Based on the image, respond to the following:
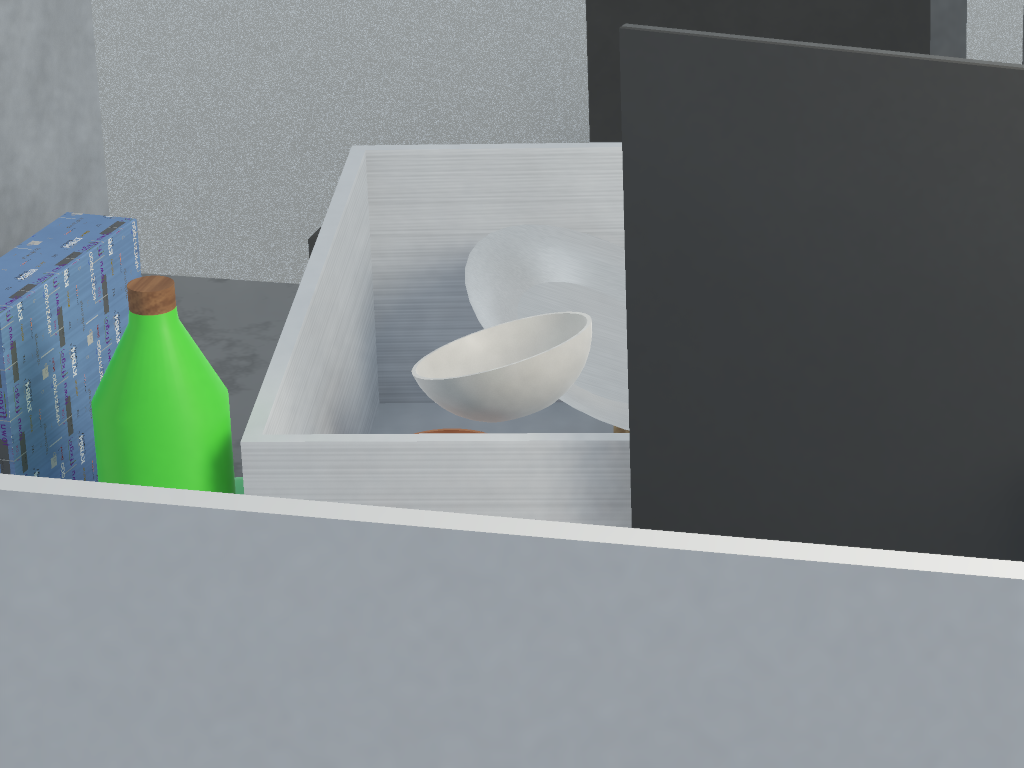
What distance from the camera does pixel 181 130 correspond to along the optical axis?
6.092 metres

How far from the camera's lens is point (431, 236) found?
8.843 feet

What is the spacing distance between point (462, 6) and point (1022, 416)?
16.144ft

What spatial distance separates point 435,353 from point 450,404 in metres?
0.081

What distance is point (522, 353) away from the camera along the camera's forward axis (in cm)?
247.1

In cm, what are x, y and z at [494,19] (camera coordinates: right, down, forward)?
(-3.5, -72.3, 669.2)

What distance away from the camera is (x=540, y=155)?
2663 millimetres

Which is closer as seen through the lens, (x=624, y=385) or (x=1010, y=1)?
(x=624, y=385)

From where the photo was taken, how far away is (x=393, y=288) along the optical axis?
271.4 centimetres

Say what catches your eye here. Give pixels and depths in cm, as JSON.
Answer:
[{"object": "bowl", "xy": [513, 383], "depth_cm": 235.6}]

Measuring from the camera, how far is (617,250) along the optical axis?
2.656 m

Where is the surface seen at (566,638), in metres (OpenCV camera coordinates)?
(0.028, 0.131, 1.739)

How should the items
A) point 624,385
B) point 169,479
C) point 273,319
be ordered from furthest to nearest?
1. point 273,319
2. point 624,385
3. point 169,479

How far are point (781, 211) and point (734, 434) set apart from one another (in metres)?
0.150

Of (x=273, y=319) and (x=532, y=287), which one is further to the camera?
(x=273, y=319)

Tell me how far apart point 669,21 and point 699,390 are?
3479mm

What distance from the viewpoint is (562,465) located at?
212.0 cm

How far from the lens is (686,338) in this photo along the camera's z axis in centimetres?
202.9
